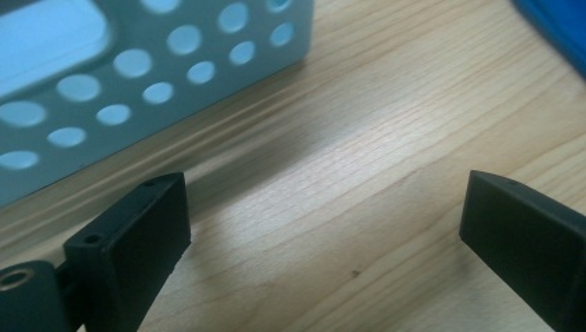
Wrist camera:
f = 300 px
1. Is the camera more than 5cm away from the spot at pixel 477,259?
Yes
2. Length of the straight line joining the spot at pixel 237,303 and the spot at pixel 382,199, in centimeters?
I get 6.5cm.
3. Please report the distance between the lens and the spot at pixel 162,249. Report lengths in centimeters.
Roughly 7.6cm from the viewpoint.
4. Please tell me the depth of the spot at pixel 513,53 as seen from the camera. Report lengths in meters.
0.133m.
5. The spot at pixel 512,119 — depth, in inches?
About 4.9in.
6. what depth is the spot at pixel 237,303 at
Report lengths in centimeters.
The camera is 10.5cm from the spot at pixel 237,303.
